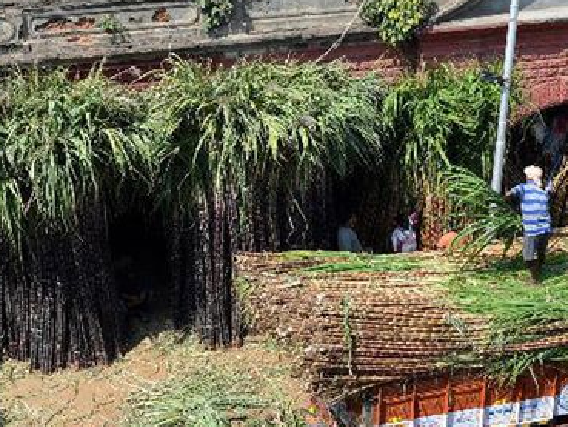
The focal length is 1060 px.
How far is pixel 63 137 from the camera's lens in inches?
475

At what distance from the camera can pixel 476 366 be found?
32.1 feet

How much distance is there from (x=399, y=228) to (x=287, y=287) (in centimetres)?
376

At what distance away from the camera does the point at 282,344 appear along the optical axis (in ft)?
33.3

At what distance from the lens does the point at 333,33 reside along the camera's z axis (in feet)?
46.3

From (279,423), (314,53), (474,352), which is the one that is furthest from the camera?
(314,53)

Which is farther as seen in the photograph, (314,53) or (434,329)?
(314,53)

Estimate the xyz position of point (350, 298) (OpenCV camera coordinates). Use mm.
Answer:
(627, 801, 10038)

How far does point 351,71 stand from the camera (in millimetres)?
14466

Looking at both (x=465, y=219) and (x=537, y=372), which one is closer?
(x=537, y=372)

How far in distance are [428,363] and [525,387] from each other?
112 centimetres

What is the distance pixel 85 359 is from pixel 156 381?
3.32 ft

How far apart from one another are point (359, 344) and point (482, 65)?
6246 mm

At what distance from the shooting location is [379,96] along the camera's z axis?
13693 mm

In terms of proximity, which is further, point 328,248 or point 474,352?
point 328,248

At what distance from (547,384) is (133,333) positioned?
18.9 ft

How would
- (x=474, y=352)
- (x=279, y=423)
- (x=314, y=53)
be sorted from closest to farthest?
(x=474, y=352)
(x=279, y=423)
(x=314, y=53)

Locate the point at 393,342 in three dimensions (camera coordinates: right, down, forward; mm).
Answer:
(992, 1174, 9607)

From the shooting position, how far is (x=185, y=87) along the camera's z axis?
12.7 m

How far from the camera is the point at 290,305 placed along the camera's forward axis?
1014 cm

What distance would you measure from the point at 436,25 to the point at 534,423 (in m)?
6.02

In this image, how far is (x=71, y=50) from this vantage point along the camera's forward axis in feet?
44.3

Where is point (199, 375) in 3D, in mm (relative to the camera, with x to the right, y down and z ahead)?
(-1012, 1939, 12826)
